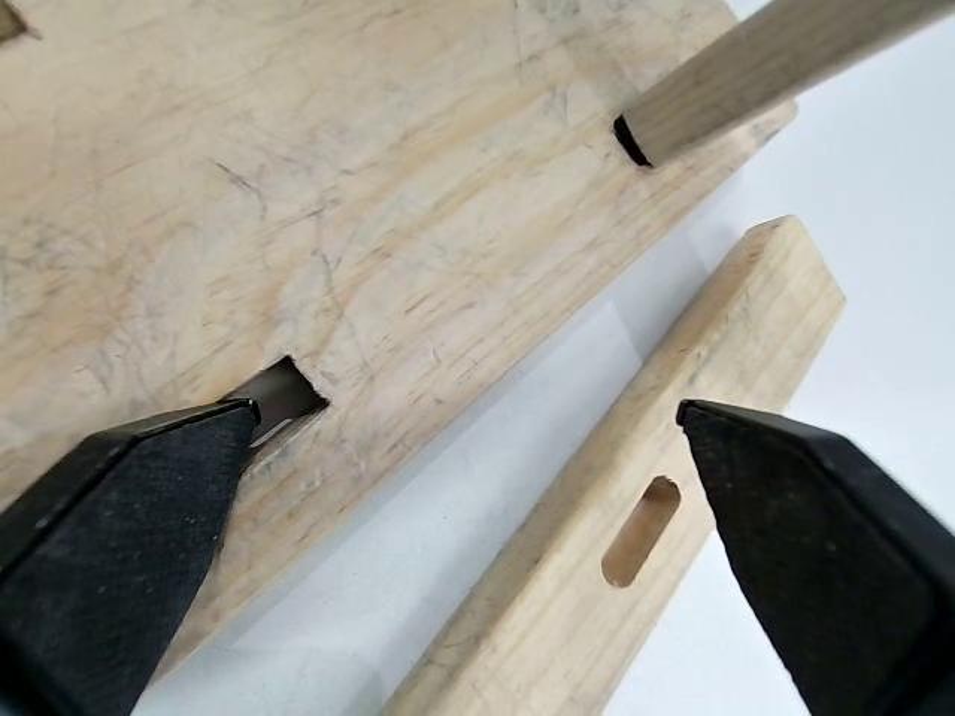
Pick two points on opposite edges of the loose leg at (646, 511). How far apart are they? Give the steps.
Physical size: about 4.2 cm
Edge pixels: (574, 456), (699, 551)
Size in pixels = sqrt((699 - 574)^2 + (551 - 456)^2) = 157 px
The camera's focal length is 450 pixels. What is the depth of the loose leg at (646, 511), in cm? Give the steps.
Distance = focal length * physical size / size in pixels = 450 * 4.2 / 157 = 12.0 cm
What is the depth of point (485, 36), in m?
0.12
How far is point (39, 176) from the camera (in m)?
0.09
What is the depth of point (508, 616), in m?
0.10
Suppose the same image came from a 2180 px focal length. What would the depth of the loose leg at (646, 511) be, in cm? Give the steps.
Distance = focal length * physical size / size in pixels = 2180 * 4.2 / 157 = 58.3 cm
